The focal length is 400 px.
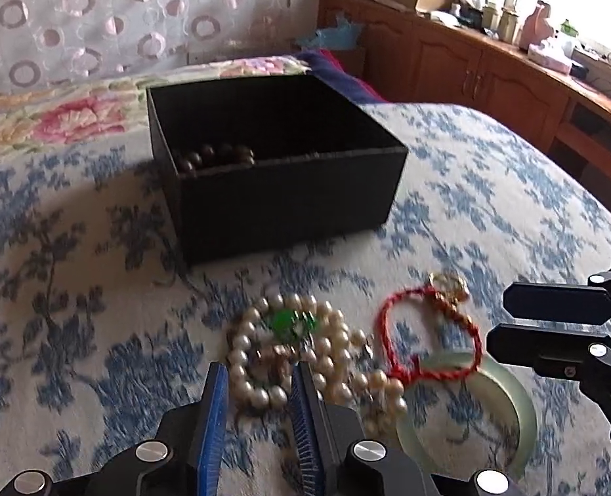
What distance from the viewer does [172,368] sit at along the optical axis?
16.2 centimetres

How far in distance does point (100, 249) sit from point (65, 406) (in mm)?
98

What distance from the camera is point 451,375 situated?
15.9cm

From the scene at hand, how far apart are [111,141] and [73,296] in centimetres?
16.9

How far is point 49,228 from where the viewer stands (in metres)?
0.216

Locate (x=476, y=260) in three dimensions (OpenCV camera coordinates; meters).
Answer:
(0.110, 0.007, 0.243)

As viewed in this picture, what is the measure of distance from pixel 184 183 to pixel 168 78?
1191 millimetres

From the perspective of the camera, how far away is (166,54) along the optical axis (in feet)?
5.980

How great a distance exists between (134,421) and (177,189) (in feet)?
0.338

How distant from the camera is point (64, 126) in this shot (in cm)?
91.5

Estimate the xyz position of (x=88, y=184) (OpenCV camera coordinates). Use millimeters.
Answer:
(-151, -47, 253)

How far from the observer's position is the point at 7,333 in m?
0.157

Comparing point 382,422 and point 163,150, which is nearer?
point 382,422

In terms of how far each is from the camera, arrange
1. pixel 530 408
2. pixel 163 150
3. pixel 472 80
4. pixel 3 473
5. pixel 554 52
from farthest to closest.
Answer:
1. pixel 472 80
2. pixel 554 52
3. pixel 163 150
4. pixel 530 408
5. pixel 3 473

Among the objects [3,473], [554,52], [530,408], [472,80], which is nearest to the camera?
[3,473]

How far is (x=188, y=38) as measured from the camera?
1822 millimetres

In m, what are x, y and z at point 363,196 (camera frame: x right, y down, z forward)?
(0.033, -0.029, 0.225)

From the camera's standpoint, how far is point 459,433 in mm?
155

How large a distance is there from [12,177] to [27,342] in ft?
0.561

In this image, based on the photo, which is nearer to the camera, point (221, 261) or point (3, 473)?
point (3, 473)

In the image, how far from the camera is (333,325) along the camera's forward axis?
0.599ft

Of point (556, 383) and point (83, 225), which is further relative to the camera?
point (83, 225)

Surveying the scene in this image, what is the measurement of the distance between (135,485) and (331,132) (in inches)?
10.29
